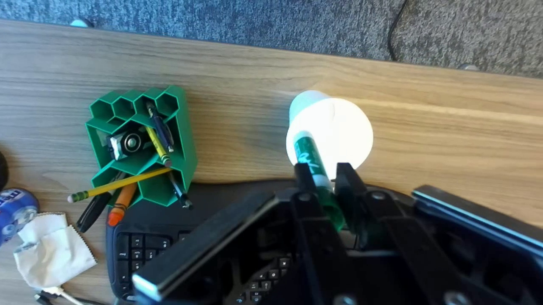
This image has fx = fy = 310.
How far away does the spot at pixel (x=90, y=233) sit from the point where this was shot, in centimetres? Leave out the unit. 47.9
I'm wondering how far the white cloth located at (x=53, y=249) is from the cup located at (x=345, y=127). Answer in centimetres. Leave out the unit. 47.7
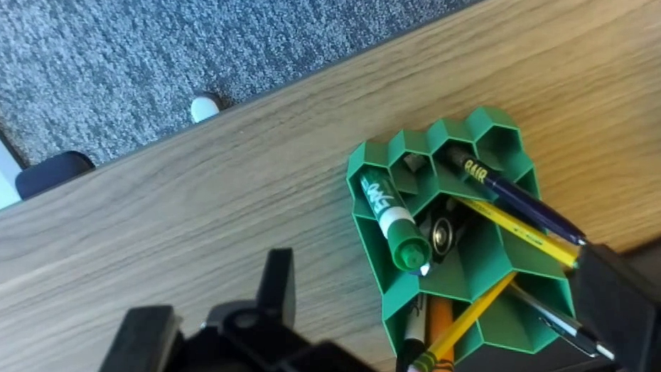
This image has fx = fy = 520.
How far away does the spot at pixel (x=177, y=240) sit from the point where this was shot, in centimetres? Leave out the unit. 39.1
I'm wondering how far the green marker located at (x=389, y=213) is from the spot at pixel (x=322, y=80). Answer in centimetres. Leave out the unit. 11.5
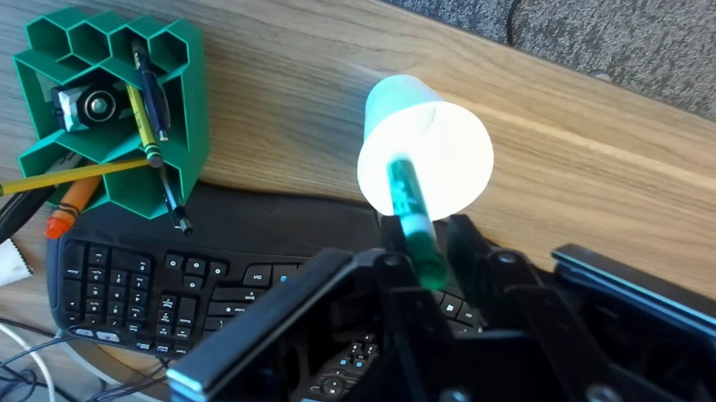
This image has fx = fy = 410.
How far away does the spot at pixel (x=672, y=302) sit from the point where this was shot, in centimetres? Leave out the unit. 11.1
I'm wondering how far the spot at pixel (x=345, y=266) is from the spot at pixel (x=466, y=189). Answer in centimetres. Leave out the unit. 17.2
